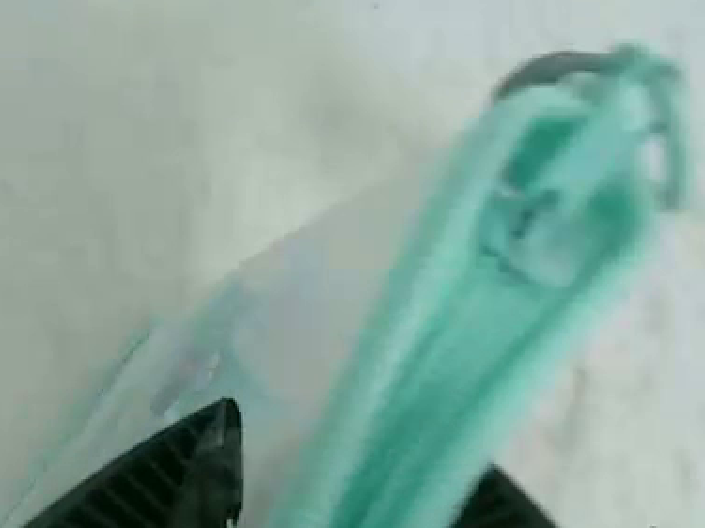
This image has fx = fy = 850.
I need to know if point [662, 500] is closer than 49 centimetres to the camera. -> Yes
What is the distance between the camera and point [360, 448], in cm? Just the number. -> 9.9
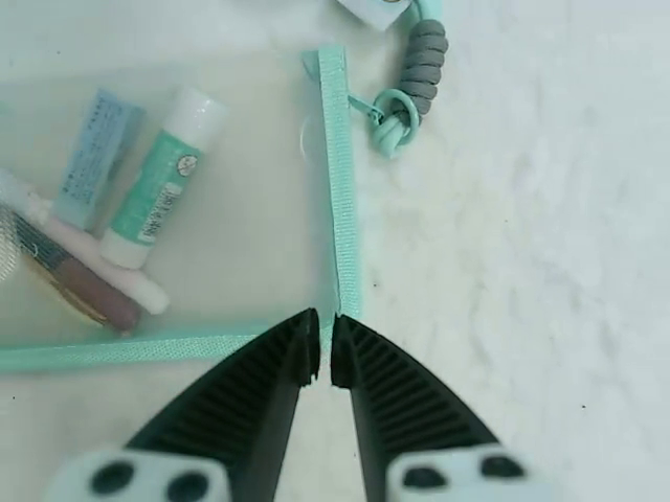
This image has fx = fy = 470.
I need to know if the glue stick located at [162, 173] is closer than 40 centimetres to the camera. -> Yes
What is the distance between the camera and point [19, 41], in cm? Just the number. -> 21.5
